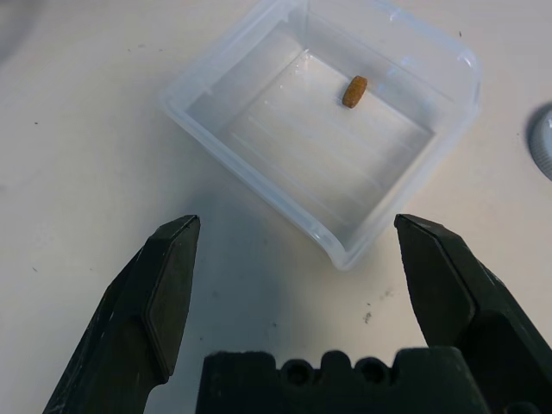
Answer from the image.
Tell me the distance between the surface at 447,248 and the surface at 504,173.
The 3D distance between the surface at 447,248 and the surface at 504,173 comes to 12 cm.

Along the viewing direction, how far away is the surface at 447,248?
Seen from the camera, the surface at 447,248 lies at a depth of 9 cm.

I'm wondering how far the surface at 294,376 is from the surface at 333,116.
The segment joining the surface at 333,116 and the surface at 294,376 has a length of 16 cm.

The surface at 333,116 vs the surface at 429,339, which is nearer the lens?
Of the two, the surface at 333,116 and the surface at 429,339, the one nearest the camera is the surface at 429,339.

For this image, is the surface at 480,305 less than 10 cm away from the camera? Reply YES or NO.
YES

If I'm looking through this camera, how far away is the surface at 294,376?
The distance between the lens and the surface at 294,376 is 6 cm.

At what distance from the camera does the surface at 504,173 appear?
The range from the camera to the surface at 504,173 is 18 cm.

